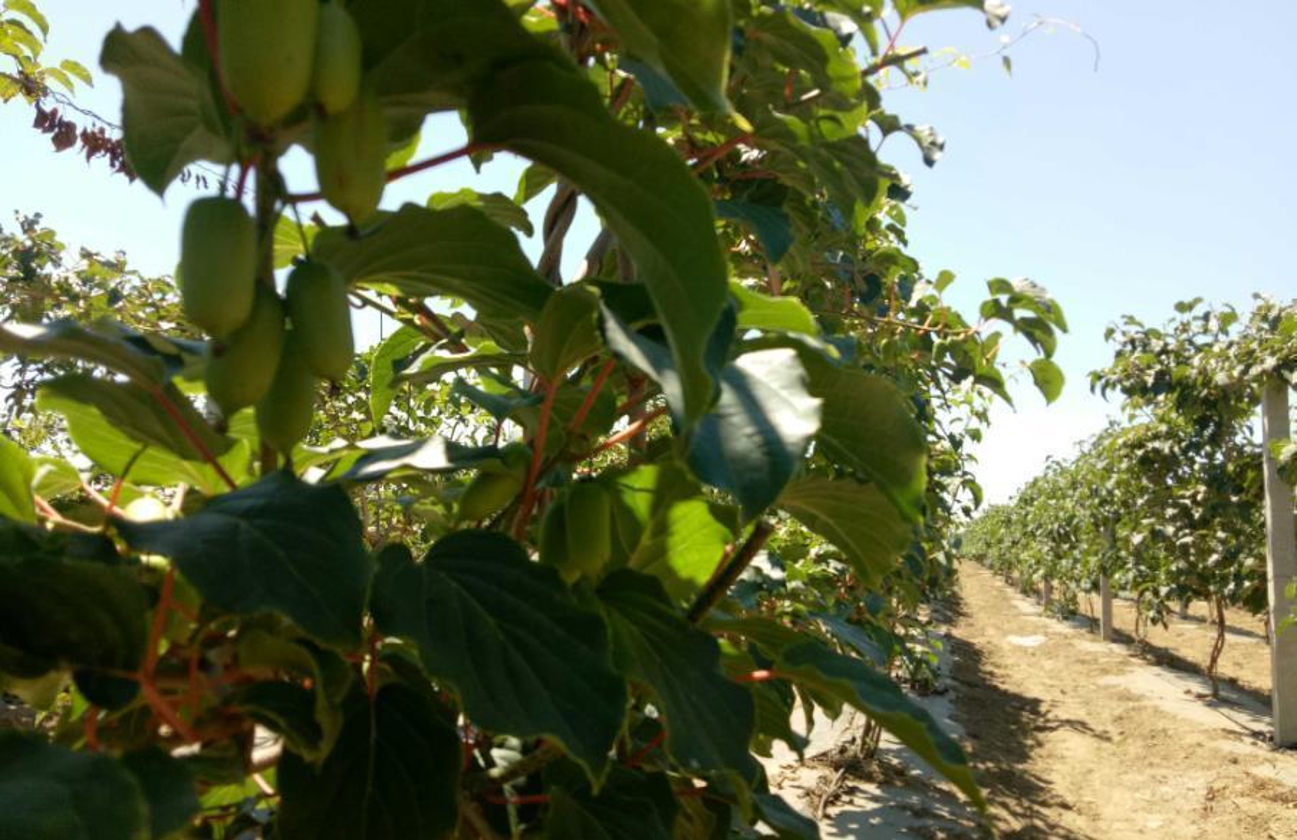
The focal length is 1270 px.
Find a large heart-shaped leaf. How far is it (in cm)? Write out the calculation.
Location: (621, 200)
Edges: (520, 65), (713, 395)
Size in the image = √((713 - 520)² + (395 - 65)²) = 382 px
Actual size ≈ 10.5 cm
Depth = focal length × actual size / size in the image = 1270 × 10.5 / 382 = 34.9 cm
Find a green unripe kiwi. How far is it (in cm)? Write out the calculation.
Location: (217, 264)
Edges: (217, 336), (219, 196)
Size in the image = √((219 - 217)² + (336 - 196)²) = 140 px
Actual size ≈ 3.8 cm
Depth = focal length × actual size / size in the image = 1270 × 3.8 / 140 = 34.5 cm
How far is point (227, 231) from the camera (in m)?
0.341
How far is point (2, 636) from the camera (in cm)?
36.8
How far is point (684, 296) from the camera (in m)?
0.335
